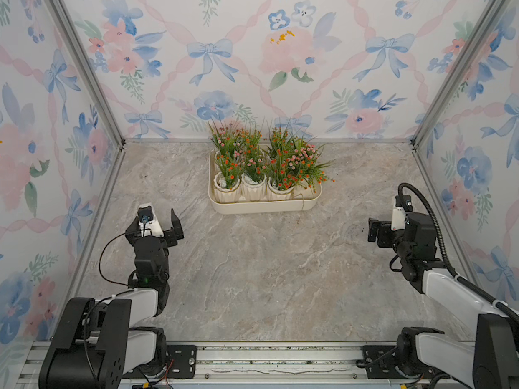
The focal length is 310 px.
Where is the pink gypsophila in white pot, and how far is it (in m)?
(226, 140), 1.001 m
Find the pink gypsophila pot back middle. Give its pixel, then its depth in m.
(254, 178), 1.031 m
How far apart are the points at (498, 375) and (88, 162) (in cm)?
113.6
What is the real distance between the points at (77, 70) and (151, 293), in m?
0.745
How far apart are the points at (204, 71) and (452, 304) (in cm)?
91.2
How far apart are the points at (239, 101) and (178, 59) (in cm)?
25.4
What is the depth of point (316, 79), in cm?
106.5
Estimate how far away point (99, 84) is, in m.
1.061
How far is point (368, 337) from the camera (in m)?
0.800
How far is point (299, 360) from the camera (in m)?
0.772
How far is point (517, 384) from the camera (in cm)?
41.4
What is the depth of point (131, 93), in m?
1.100
